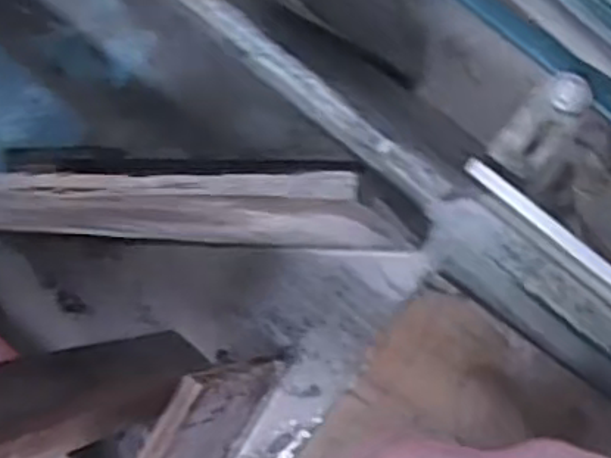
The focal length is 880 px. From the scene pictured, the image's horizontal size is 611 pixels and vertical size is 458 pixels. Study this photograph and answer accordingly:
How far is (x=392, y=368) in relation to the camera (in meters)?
1.147

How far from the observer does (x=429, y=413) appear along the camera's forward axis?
1138 mm

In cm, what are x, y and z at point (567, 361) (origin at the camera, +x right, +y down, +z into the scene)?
(34.2, 17.3, 112.8)

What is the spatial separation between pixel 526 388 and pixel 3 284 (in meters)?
0.762

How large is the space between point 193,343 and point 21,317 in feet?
0.871

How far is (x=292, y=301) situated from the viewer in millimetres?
1221

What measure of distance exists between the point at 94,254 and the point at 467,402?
568 mm

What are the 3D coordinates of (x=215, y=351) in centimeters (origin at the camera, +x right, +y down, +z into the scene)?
(-12.5, 17.2, 124.1)

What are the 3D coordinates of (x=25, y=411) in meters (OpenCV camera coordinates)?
(-0.244, 0.160, 0.781)

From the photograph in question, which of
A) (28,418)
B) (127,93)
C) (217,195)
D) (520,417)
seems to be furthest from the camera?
(127,93)

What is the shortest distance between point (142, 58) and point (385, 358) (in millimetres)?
559

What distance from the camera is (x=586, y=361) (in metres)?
1.125

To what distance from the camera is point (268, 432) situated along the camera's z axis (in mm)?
1211

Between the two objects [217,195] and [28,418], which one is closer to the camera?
[217,195]

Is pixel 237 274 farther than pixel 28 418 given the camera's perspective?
Yes

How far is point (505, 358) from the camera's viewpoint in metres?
1.139

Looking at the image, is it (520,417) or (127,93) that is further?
(127,93)

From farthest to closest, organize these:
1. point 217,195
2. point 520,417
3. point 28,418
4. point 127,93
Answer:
point 127,93 > point 520,417 > point 28,418 > point 217,195

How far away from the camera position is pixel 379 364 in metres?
1.150

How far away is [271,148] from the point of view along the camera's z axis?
49.12 inches

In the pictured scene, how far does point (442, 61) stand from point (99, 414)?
0.656 metres

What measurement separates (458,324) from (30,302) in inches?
24.58
